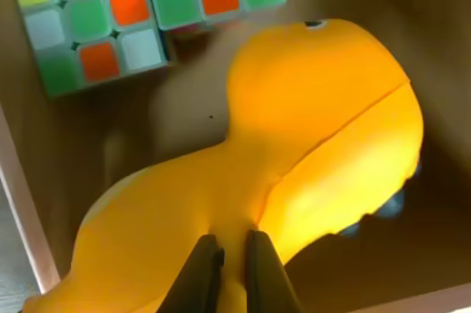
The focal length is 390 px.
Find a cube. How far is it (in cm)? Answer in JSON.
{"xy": [175, 0], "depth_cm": 16.8}
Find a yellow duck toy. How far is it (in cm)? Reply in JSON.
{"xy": [315, 159], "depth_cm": 11.0}
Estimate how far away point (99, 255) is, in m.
0.105
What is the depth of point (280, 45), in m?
0.122
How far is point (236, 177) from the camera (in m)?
0.109
